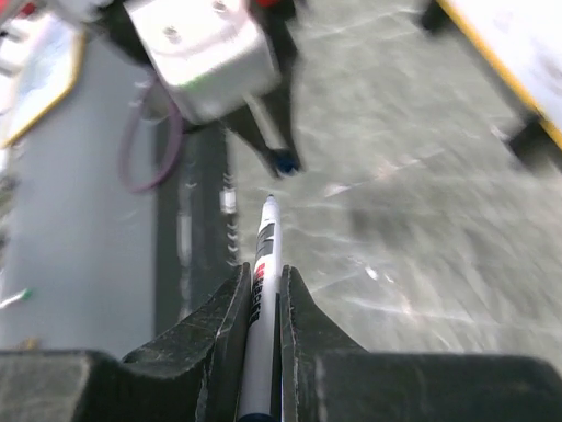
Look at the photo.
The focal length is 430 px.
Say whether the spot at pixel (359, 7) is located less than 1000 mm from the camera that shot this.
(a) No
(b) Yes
(b) Yes
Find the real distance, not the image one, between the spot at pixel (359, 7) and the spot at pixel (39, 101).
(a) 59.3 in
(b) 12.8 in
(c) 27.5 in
(c) 27.5 in
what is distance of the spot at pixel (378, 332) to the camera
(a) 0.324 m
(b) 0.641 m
(a) 0.324 m
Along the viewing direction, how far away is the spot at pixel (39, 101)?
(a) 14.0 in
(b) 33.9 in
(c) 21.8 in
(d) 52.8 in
(b) 33.9 in
